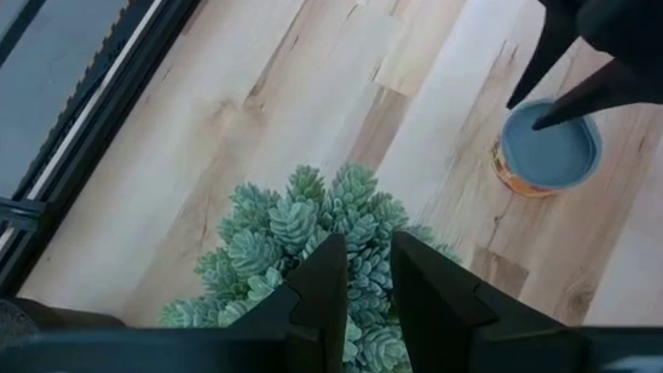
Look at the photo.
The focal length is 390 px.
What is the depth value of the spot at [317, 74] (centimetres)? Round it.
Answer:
About 34 centimetres.
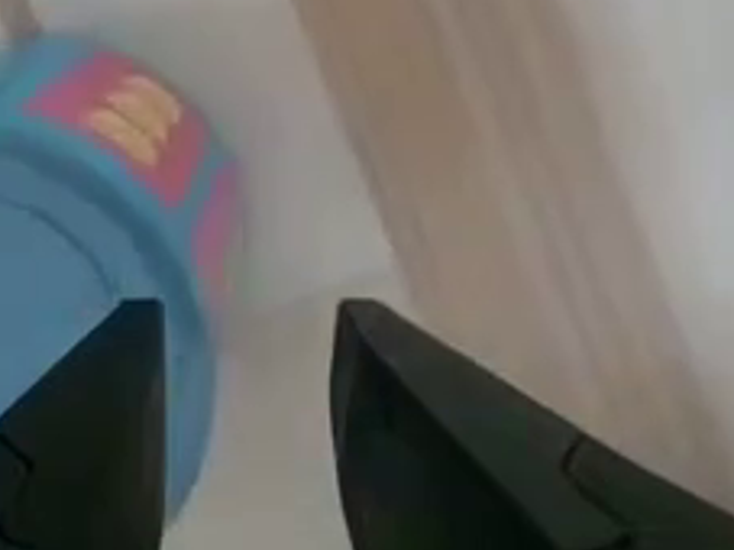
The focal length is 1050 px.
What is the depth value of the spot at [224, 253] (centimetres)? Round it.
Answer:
About 16 centimetres.
